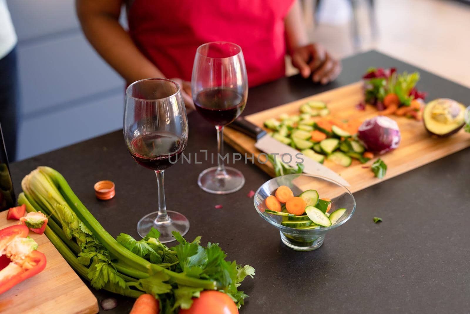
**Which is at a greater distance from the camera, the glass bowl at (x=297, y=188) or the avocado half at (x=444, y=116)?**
avocado half

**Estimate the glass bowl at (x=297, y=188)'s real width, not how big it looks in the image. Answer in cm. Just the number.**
13.1

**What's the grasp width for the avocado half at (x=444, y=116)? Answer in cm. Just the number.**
6.8

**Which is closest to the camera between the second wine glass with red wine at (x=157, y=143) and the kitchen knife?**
second wine glass with red wine

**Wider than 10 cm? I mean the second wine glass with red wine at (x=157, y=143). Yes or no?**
No

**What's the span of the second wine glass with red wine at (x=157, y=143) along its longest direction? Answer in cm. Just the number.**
20.3

